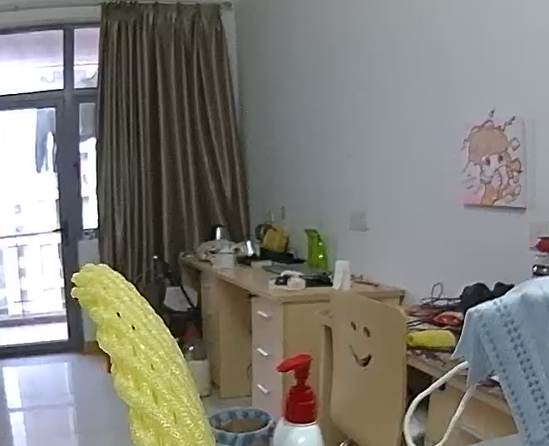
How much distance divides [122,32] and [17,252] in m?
1.915

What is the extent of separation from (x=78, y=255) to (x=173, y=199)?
2.774ft

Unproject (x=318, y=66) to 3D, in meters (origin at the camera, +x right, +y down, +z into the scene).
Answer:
(0.265, -0.902, 2.844)

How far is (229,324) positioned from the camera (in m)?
2.689

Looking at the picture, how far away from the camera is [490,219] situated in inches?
65.67

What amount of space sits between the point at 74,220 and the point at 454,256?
9.503 feet

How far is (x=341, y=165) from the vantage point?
8.659ft

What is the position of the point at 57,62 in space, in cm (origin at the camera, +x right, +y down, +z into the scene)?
(-163.6, -137.5, 373.1)

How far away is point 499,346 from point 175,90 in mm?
3947

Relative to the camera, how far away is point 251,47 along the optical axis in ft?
12.387

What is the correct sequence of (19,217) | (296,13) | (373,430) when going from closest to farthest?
(373,430)
(296,13)
(19,217)

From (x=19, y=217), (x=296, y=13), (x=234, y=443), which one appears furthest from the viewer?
(x=19, y=217)

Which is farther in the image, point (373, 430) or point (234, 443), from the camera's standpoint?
point (234, 443)

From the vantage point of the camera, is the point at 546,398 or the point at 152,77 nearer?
the point at 546,398

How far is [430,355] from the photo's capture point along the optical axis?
1116mm

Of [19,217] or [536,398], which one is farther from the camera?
[19,217]

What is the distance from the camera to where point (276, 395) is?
1992mm

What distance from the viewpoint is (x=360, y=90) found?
2.436 metres

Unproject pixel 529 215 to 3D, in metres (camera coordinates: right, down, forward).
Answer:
(0.806, -0.069, 1.494)

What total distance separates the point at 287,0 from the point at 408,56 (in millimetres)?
1398

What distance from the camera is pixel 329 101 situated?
2.747 meters

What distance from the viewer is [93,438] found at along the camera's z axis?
2164mm

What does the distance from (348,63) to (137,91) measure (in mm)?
1858
